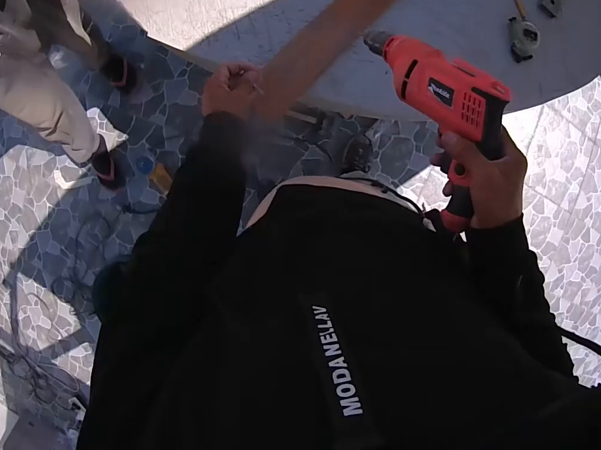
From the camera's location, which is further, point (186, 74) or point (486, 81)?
point (186, 74)

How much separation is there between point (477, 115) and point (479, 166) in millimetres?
53

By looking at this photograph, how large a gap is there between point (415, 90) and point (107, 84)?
1.310m

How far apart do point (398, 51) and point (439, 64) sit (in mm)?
58

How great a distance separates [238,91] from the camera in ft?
1.640

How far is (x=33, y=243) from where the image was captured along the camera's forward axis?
135.6 centimetres

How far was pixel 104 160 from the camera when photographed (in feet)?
4.225

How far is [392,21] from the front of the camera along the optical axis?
57.2cm

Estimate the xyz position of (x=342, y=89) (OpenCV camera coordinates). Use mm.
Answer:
(69, -236, 600)

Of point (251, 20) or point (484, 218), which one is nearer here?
point (484, 218)

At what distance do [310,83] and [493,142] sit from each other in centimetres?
35.7

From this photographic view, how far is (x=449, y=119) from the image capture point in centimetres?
34.0

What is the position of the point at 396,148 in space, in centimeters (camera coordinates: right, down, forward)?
(36.0, -29.1, 133.4)

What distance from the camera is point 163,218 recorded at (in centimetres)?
42.7

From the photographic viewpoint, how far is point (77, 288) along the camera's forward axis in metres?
1.370

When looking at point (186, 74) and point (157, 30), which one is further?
point (186, 74)

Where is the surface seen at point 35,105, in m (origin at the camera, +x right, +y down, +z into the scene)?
(-0.741, -0.311, 0.762)

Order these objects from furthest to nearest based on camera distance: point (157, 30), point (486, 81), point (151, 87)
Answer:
point (151, 87), point (157, 30), point (486, 81)

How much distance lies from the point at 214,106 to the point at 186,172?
0.106 meters

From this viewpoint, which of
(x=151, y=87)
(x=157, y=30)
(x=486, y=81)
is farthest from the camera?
(x=151, y=87)

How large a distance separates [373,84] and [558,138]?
1.326 metres

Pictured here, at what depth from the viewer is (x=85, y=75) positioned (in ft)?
3.994

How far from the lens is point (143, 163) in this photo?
1.285 metres
